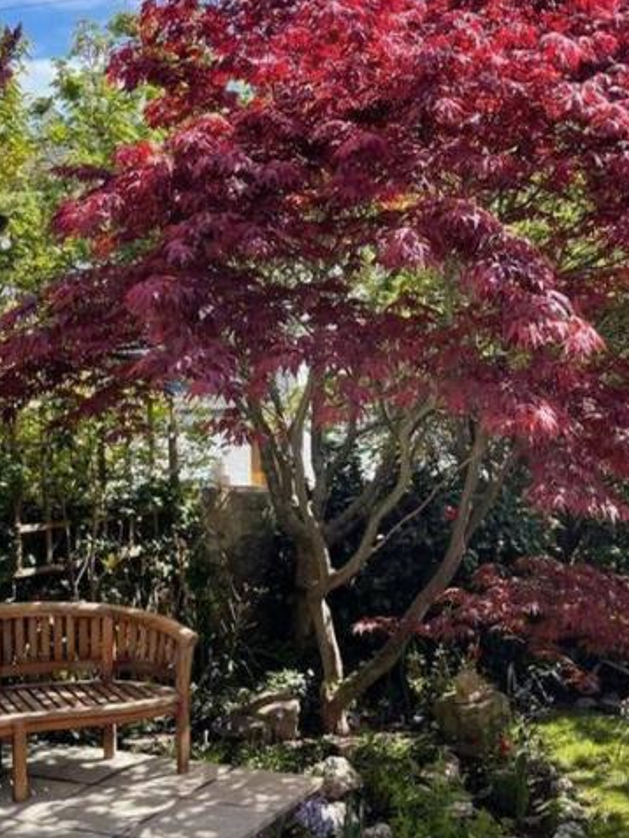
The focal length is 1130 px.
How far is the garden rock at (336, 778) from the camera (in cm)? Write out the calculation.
Edges: (313, 776), (360, 776)
Actual size ≈ 21.6 cm
Size in pixels = 360 - 313 = 47 px
Distance = focal length * actual size / size in pixels = 1130 * 21.6 / 47 = 519.3 cm
